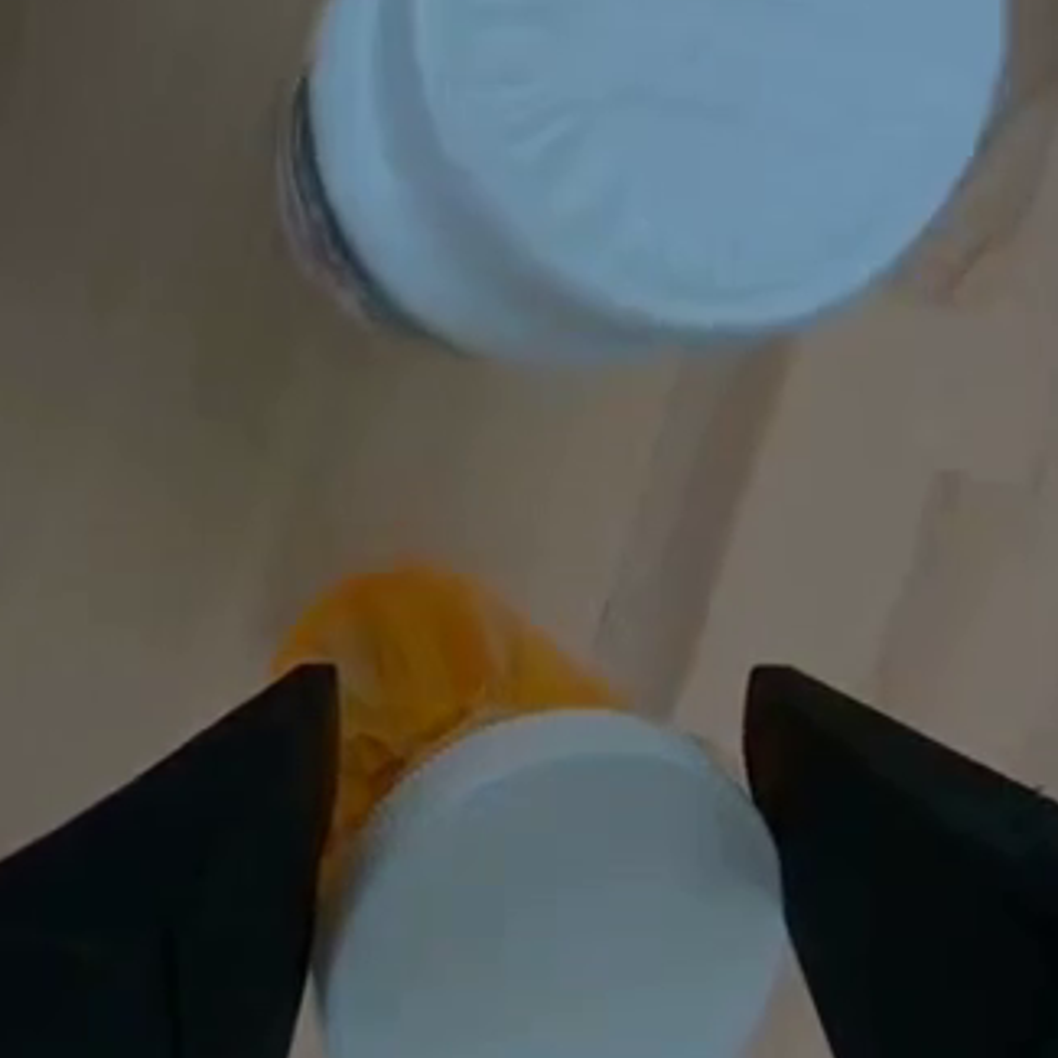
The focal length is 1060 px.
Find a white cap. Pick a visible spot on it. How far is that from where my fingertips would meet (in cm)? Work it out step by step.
Where the fingertips would meet: at (557, 728), depth ≈ 11.0 cm
White cap: at (558, 952), depth ≈ 9.3 cm
Forward = object depth - fingertip depth = 9.3 - 11.0 = -1.7 cm
Right of the fingertips ≈ -0.1 cm
Down from the fingertips ≈ 1.7 cm
Total distance = √(forward² + right² + down²) = √((-1.7)² + (-0.1)² + 1.7²) = 2.4 cm
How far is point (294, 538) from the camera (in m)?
0.165
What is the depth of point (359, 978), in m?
0.090
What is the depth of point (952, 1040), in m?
0.072
